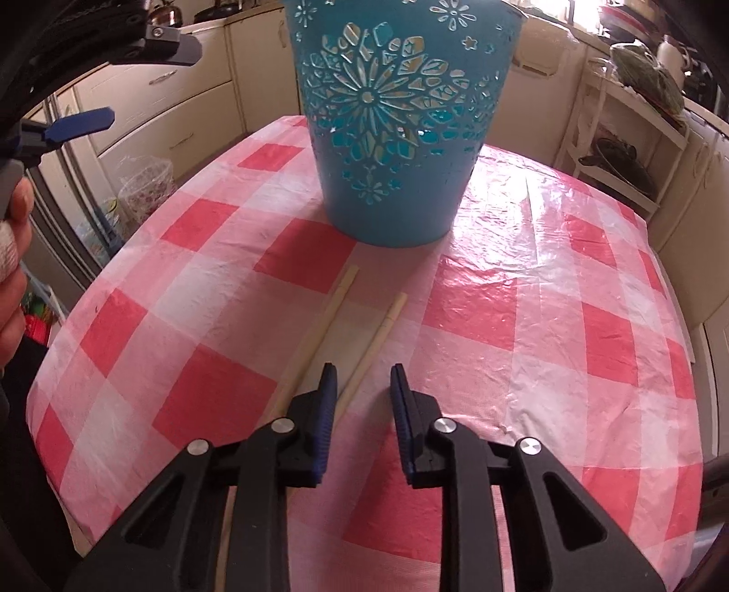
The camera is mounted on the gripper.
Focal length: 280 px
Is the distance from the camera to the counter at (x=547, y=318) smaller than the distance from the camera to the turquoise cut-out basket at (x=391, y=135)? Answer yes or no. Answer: No.
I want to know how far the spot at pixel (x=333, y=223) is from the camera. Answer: 7.5 in.
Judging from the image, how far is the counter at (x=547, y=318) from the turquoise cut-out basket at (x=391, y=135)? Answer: 5.5 in.
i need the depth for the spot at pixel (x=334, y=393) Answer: 4.2 in.
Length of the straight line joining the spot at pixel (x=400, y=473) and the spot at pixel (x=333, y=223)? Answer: 6.3 in.
